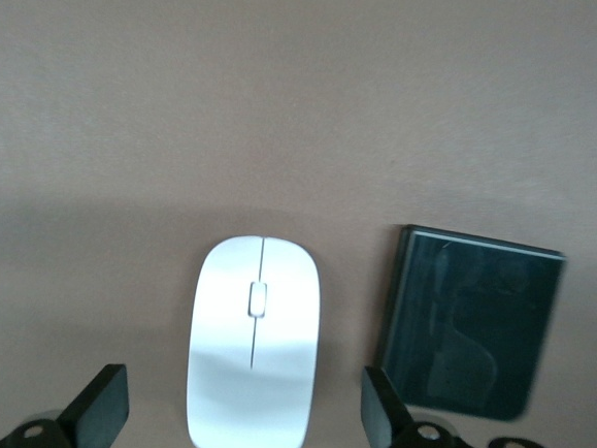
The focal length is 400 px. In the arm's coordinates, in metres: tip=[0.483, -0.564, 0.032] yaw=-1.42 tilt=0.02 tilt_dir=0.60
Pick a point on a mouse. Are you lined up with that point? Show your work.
Mouse: pixel (254, 348)
Where the gripper would land: (247, 380)
Gap right in the picture: about 0.003 m
Gap up in the picture: about 0.016 m
Picture right, in the arm's axes = (cos(yaw), sin(yaw)) = (cos(-1.42), sin(-1.42)) = (0.150, -0.989)
Picture up, in the arm's axes = (-sin(yaw), cos(yaw)) = (0.989, 0.150)
Move = gap right * picture right + gap up * picture up = 0.003 * (0.150, -0.989) + 0.016 * (0.989, 0.150) = (0.016, -0.001) m
New position = tip + move = (0.483, -0.564) + (0.016, -0.001) = (0.499, -0.565) m
Distance to move = sqrt(0.016^2 + (-0.001)^2) = 0.016 m
Lined up (within 0.02 m)? 0.016 < 0.02, so yes
